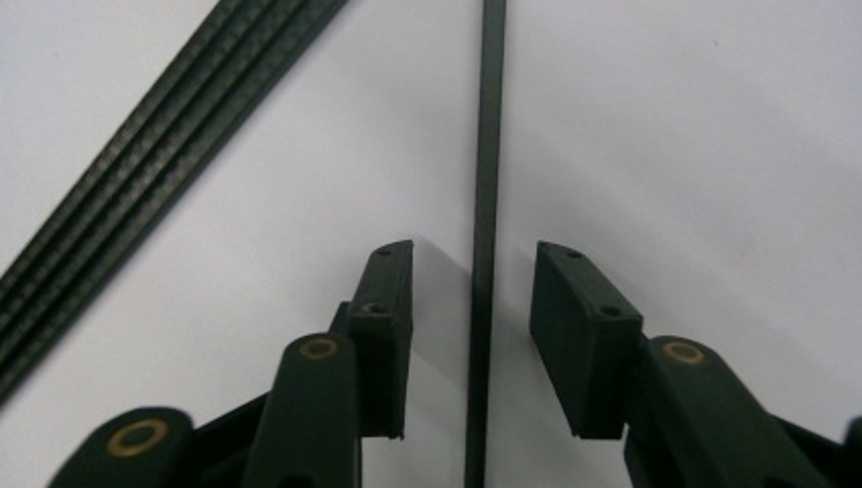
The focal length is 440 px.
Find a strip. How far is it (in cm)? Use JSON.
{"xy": [255, 35], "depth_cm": 11.1}
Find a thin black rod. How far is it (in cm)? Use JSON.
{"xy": [486, 303], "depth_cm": 11.2}
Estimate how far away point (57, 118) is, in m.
0.115
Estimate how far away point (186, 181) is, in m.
0.114
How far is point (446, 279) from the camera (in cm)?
11.2
